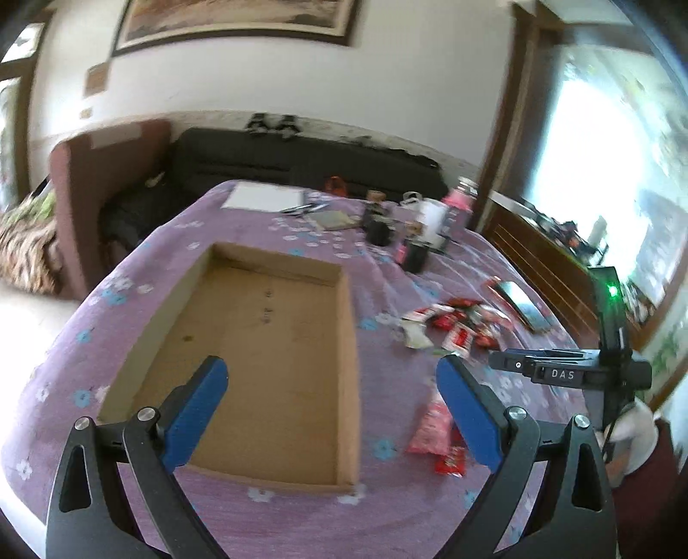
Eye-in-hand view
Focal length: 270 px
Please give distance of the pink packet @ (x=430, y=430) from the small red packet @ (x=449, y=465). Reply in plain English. Around 4.4 cm.
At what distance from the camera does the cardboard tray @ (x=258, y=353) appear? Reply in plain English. 26.9 cm, roughly.
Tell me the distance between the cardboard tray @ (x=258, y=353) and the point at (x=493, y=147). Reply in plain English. I'd say 192.8 cm.
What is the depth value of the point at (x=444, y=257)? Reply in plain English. 56.0 cm from the camera.
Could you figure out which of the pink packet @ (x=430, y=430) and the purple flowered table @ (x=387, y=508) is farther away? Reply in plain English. The pink packet is more distant.
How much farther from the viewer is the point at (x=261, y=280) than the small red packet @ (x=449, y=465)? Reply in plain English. Looks like 17.8 cm.
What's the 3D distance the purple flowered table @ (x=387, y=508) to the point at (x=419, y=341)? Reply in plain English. About 22.7 cm.
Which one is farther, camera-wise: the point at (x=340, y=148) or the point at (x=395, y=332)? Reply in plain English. The more distant is the point at (x=340, y=148).
